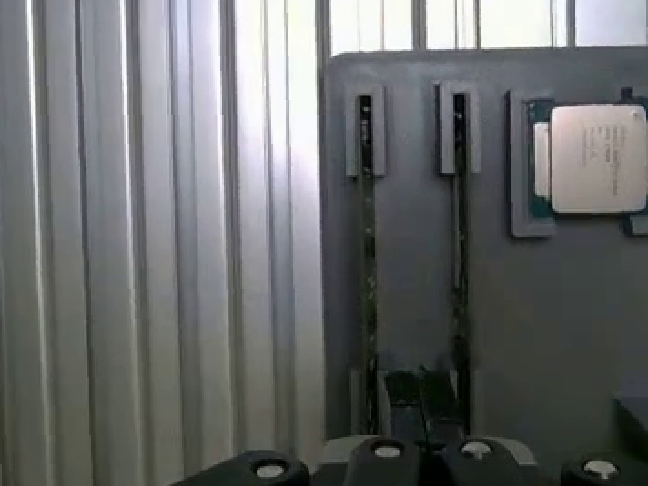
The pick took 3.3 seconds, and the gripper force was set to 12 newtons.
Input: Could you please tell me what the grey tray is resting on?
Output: A ribbed metal surface
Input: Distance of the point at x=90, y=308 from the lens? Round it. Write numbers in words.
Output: Thirty-one centimetres.
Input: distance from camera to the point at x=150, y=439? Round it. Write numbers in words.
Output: Thirty-one centimetres.
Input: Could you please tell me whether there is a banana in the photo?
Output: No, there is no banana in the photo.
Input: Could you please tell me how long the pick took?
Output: 3.3 seconds
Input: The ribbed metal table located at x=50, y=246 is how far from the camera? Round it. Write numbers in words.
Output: Thirty-one centimetres.
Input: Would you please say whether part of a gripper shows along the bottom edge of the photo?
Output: Yes, it does.
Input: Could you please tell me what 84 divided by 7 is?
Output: 12
